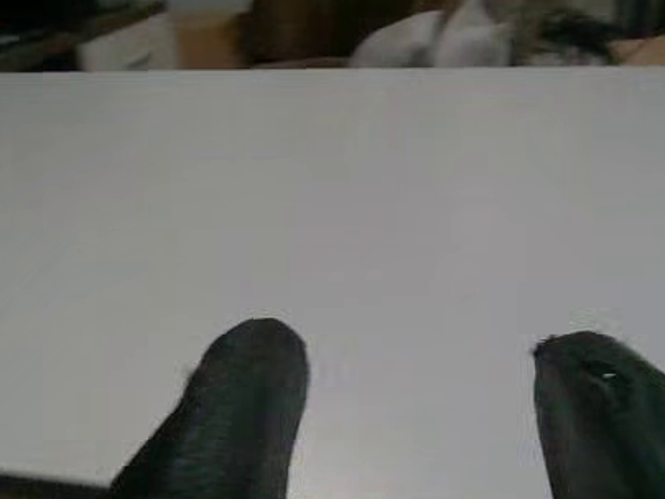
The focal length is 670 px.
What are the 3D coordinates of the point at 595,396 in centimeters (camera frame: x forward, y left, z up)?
(7.7, -3.1, -1.7)

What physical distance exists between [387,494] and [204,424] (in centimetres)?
20.1

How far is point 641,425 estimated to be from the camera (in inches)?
2.68

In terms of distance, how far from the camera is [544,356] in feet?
0.317

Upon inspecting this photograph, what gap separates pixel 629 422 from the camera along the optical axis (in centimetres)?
6.9

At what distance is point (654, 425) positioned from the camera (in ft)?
0.221

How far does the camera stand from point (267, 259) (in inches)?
16.93

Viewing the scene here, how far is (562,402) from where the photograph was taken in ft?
0.280

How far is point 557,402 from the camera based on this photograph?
0.288 ft

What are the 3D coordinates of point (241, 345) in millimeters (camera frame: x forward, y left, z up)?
(91, 12, -13)

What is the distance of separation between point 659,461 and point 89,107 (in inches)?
36.10

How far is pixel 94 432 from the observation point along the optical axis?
30.3 centimetres

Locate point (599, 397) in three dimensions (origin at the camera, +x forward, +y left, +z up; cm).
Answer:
(7.6, -3.1, -1.7)

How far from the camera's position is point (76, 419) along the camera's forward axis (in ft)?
1.025
